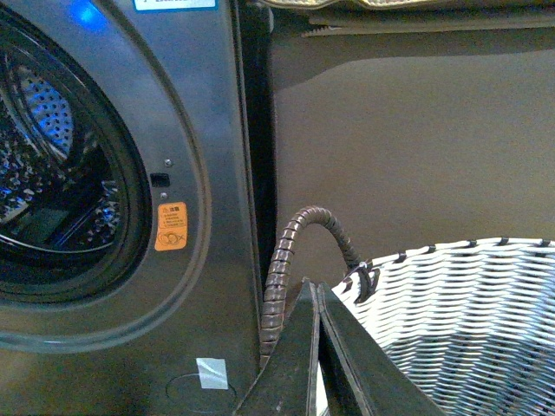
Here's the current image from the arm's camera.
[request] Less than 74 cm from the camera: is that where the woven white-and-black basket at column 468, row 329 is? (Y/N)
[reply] Y.
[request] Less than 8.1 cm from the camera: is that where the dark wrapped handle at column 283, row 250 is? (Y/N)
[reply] N.
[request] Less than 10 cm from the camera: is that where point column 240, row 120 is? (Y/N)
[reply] N.
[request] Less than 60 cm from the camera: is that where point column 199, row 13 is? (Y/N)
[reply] Y.
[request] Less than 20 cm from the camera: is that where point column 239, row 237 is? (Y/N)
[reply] N.
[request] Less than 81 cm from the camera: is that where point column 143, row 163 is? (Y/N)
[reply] Y.
